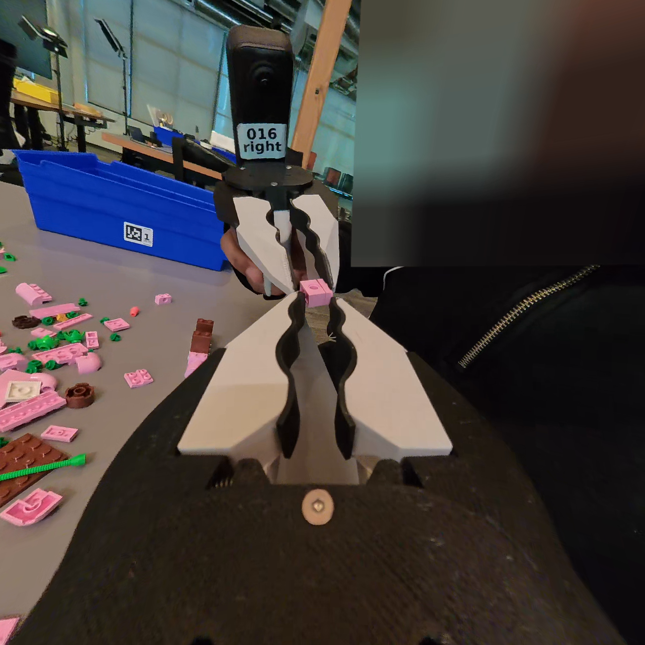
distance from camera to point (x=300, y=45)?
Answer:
372.0 cm.
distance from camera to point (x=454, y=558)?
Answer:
4.4 cm.
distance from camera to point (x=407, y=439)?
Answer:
6.6 cm.
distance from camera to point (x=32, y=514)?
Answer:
13.7 cm.
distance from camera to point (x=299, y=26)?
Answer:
340.1 cm.
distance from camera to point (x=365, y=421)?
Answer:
7.0 cm.
